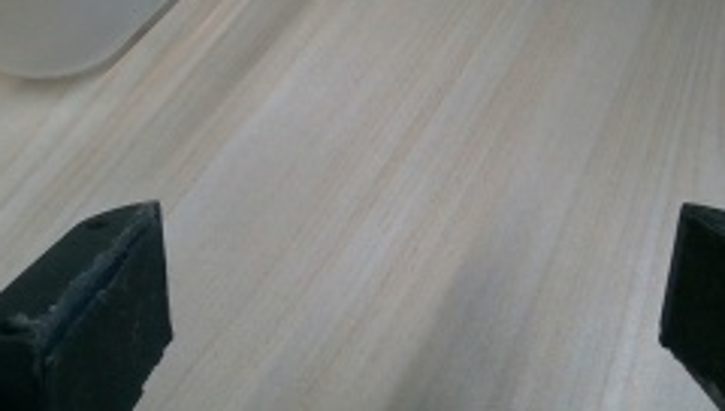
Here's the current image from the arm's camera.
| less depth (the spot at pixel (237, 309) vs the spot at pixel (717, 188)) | the spot at pixel (237, 309) |
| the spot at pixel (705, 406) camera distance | 0.145 m |
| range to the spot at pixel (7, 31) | 0.141 m |
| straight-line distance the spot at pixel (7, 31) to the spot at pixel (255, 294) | 0.079 m |
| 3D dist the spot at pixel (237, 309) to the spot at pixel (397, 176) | 0.052 m |
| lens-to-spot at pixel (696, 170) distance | 0.177 m |
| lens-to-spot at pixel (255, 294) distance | 0.145 m |
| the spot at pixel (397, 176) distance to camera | 0.165 m |
